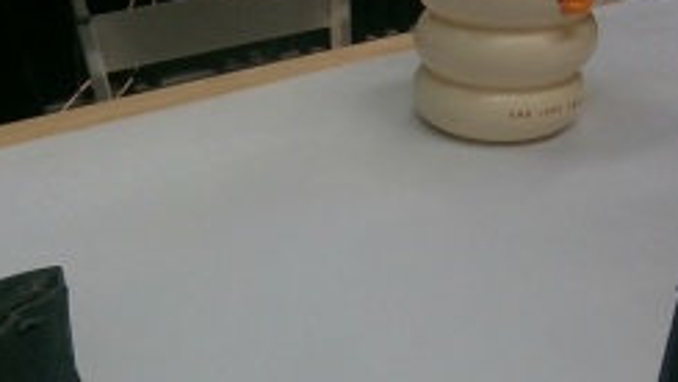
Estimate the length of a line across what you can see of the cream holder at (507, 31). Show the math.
True size ≈ 9.6 cm
Opposite edges: (416, 41), (596, 41)
Size in the image = 596 - 416 = 180 px
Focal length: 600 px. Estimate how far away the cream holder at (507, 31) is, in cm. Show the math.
Distance from the camera = focal length * true size / size in the image = 600 * 9.6 / 180 = 32.0 cm
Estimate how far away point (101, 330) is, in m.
0.239
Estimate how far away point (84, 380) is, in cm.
21.8
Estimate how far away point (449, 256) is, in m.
0.265
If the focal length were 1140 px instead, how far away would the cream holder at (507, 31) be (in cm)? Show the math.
Distance from the camera = focal length * true size / size in the image = 1140 * 9.6 / 180 = 60.8 cm
